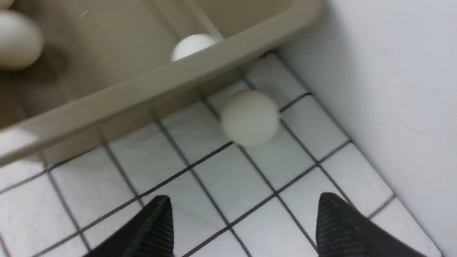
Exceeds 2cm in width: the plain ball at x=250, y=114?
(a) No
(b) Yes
(b)
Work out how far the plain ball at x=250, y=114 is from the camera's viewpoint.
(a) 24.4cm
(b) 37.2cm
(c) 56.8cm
(a)
